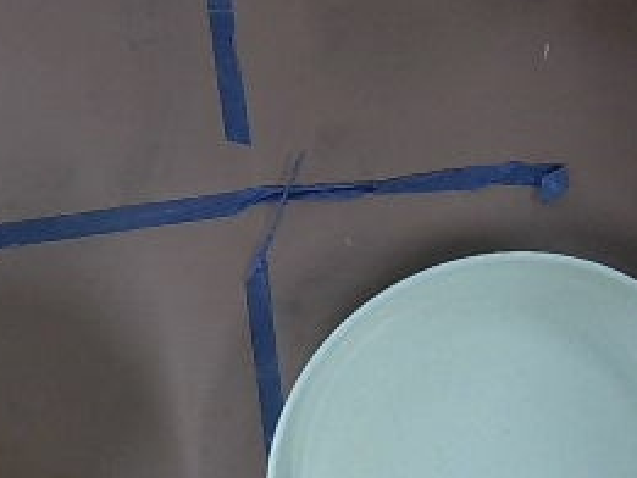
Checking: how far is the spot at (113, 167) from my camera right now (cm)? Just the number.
45.6
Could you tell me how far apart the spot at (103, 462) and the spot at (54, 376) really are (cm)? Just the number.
4.3
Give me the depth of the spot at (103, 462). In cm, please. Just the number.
47.6
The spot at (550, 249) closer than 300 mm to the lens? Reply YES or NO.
NO
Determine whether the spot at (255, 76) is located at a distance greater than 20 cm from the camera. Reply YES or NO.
YES
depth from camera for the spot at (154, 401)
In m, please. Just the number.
0.474
